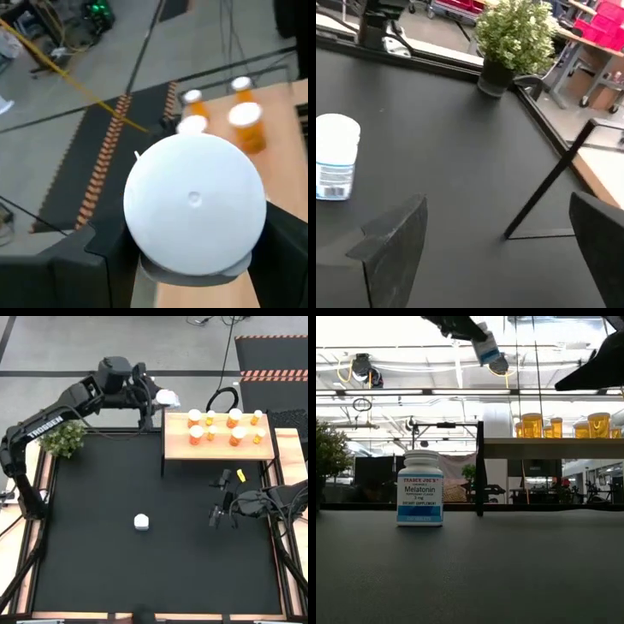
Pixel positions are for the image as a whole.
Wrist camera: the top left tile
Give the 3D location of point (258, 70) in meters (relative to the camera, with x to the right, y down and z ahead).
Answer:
(0.835, -0.663, 2.176)

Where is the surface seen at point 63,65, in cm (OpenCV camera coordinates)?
(-137.8, -135.7, 429.3)

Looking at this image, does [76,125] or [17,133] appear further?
[17,133]

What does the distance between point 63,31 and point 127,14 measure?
1113 mm

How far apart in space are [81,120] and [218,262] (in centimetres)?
296.4

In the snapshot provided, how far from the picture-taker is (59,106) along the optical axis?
11.065 feet

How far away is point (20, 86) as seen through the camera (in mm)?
4566

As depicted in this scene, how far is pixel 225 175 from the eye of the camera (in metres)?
0.079

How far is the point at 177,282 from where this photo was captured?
0.266 ft

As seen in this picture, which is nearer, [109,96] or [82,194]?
[82,194]

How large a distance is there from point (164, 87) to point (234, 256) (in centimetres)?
261.0

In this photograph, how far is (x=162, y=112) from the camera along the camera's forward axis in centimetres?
235.0

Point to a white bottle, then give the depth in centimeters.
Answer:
(196, 205), 7.6 centimeters

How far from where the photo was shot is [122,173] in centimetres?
207.6

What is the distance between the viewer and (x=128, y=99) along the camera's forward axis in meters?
2.746

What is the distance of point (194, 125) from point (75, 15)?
4516 mm

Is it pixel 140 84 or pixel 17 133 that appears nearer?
pixel 140 84

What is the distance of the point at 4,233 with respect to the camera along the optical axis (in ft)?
7.345
